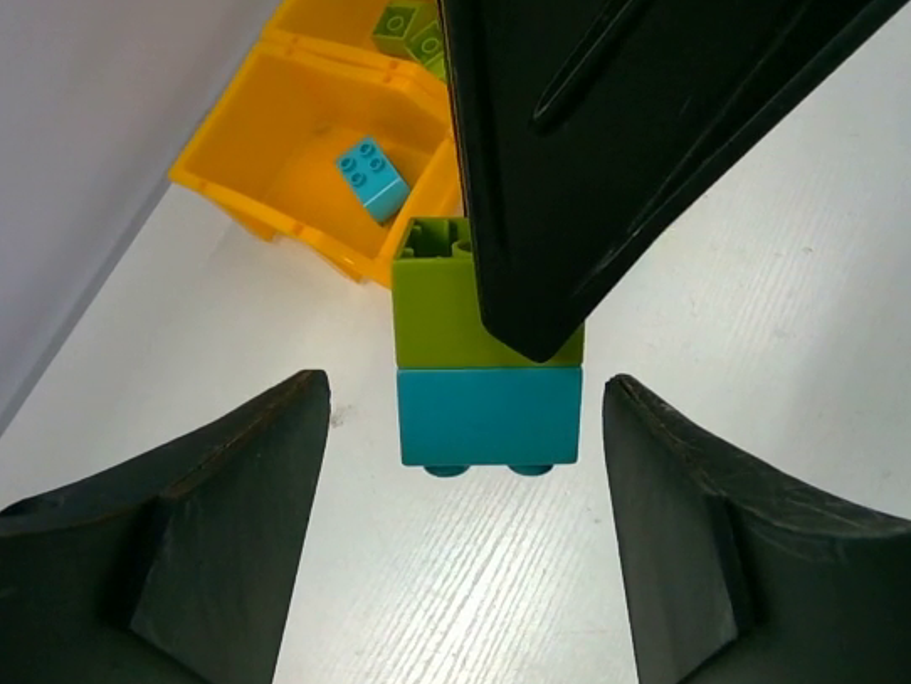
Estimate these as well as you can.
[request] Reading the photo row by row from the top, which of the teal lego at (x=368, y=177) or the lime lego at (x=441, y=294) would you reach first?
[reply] the teal lego
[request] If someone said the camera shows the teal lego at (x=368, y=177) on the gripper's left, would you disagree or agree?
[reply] agree
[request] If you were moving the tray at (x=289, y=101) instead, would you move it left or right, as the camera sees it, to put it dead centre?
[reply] right
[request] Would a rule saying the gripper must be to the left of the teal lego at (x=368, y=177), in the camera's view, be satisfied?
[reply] no
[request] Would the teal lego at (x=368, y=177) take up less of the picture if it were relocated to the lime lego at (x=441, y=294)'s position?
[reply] no
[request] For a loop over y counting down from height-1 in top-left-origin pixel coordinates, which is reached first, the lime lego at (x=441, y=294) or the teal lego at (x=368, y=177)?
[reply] the lime lego
